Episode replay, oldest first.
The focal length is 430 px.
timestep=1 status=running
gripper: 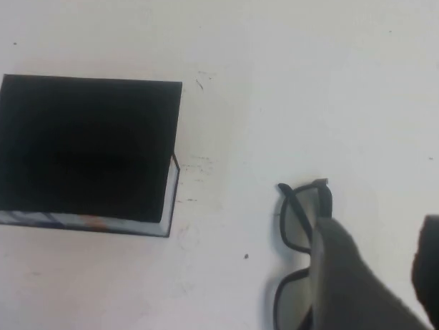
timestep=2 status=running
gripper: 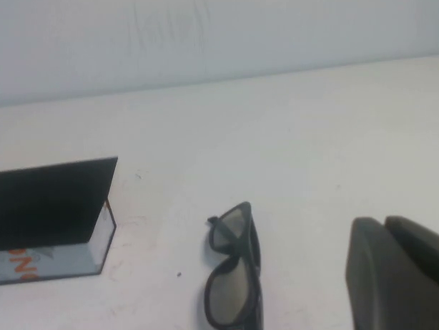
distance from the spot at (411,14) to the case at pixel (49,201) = 63.6 centimeters.
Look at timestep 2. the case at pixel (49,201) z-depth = 40.0 centimeters.
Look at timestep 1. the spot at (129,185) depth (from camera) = 35.6 centimeters.
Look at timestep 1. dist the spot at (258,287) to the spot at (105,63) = 28.3 centimeters.
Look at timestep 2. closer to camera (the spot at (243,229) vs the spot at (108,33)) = The spot at (243,229).
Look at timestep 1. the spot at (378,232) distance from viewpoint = 36.9 centimeters.
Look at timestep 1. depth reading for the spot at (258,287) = 35.4 centimeters.
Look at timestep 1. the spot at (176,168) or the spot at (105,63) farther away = The spot at (105,63).
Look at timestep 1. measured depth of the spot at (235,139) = 41.6 centimeters.
